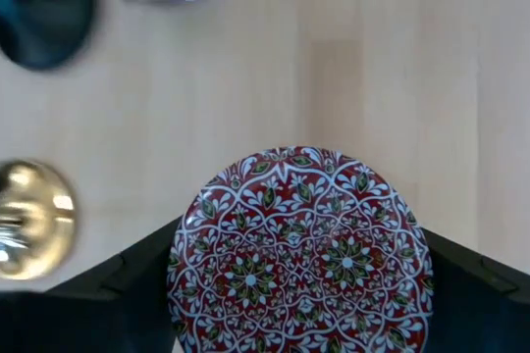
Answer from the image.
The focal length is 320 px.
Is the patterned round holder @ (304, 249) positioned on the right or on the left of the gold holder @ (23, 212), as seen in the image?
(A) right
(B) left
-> A
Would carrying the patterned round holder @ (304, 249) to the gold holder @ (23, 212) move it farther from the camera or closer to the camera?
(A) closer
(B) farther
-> B
